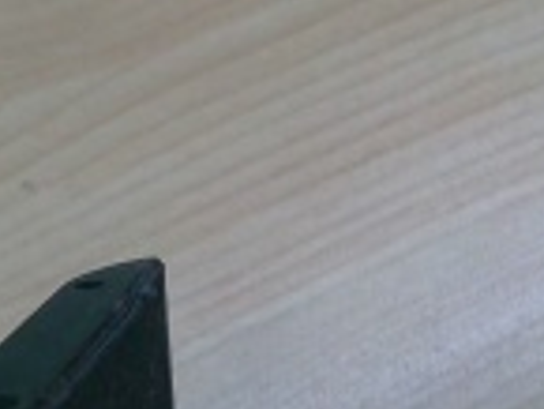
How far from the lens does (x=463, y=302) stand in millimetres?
144

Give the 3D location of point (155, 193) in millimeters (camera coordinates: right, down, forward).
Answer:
(-23, -2, 168)

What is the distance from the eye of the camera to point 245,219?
16.1cm

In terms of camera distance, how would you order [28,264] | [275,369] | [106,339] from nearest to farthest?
[106,339] < [275,369] < [28,264]

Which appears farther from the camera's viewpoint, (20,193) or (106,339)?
(20,193)

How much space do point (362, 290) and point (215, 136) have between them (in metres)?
0.050

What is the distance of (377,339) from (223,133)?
60 mm

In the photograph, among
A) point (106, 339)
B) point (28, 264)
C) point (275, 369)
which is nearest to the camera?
point (106, 339)

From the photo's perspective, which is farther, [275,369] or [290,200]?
[290,200]

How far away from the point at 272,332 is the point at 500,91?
0.077 meters

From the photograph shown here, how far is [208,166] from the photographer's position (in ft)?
0.563

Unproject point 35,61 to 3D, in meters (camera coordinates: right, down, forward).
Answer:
(-0.053, -0.032, 0.197)

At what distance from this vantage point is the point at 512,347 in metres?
0.137

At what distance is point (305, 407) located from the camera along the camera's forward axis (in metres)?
0.134

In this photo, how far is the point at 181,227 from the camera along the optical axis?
16.2 cm

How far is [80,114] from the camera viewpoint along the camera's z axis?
0.605ft

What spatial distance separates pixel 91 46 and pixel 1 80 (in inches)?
0.84

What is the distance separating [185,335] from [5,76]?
84 mm

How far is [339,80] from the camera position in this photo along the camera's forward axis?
0.185m

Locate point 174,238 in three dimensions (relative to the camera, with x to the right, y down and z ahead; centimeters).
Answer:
(-1.8, 0.7, 16.0)

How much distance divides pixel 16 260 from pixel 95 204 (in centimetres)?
1.9

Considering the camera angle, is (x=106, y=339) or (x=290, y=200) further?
(x=290, y=200)

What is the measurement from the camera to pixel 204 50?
19.5 centimetres
